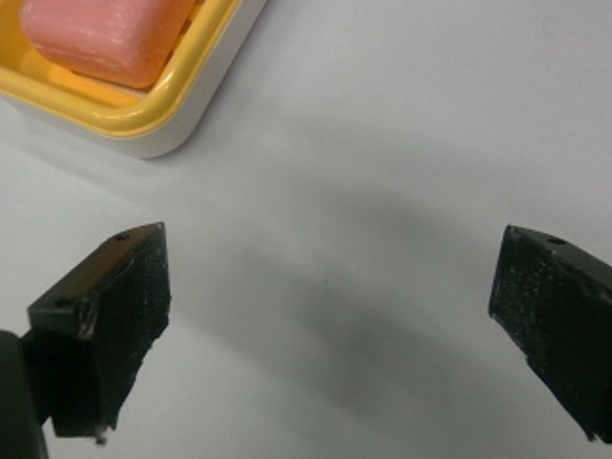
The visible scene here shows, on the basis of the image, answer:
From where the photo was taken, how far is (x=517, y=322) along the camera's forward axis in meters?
0.091

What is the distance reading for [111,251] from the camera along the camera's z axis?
8.0 centimetres

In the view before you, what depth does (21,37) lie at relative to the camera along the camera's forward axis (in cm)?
17.0

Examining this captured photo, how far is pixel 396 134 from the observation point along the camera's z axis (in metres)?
0.179

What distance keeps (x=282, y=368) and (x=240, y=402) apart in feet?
0.064

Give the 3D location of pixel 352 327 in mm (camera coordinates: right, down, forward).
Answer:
(17, 37, 157)

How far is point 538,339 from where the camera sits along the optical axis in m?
0.085

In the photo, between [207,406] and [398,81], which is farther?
[398,81]

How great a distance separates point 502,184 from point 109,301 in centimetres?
15.5

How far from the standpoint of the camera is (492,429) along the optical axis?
14.6 centimetres

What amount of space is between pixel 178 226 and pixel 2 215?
0.080 meters

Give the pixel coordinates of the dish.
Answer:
(113, 108)

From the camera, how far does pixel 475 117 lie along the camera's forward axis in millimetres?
180

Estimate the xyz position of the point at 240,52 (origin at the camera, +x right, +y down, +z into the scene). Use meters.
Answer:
(-0.031, -0.083, 0.193)

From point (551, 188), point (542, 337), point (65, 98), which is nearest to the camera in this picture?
point (542, 337)

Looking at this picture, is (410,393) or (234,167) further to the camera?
(234,167)

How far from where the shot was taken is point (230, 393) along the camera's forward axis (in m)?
0.152

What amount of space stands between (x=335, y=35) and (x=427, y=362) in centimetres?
14.8
